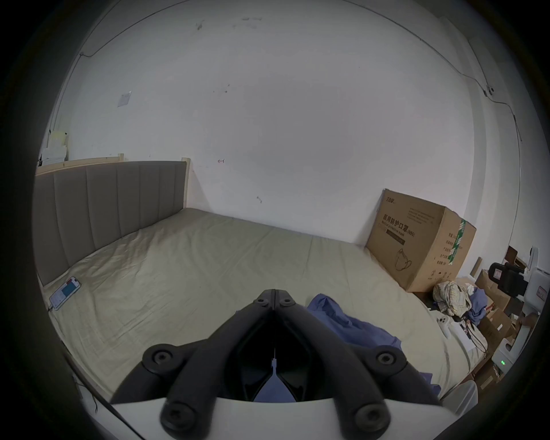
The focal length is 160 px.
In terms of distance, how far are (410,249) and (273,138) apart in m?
1.119

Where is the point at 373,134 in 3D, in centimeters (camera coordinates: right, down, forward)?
(73.8, -64.7, 96.0)

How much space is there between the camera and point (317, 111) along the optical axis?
3.116 ft

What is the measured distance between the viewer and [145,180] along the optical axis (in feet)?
2.185

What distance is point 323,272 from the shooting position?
718 millimetres

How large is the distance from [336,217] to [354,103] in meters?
0.894

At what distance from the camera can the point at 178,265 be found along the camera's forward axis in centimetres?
53.1

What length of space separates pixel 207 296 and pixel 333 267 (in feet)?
2.003

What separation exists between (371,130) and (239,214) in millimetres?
1194

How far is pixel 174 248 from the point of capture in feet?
2.056

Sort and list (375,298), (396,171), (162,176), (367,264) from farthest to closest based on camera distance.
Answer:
(396,171)
(367,264)
(162,176)
(375,298)

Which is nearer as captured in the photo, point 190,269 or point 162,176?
point 190,269

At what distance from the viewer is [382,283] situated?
70.0cm

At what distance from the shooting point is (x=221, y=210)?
1.200 metres

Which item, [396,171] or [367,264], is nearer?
[367,264]

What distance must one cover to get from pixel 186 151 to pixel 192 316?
46.03 inches

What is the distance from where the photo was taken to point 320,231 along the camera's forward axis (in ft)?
3.983

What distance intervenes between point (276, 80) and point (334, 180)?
33.92 inches

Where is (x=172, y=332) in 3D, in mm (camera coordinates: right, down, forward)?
(-252, 275, 285)

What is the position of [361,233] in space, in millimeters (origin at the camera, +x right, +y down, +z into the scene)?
(705, 101, 1202)

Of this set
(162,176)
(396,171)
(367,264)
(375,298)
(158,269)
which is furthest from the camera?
(396,171)

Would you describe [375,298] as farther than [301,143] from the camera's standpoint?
No

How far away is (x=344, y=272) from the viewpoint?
29.57 inches
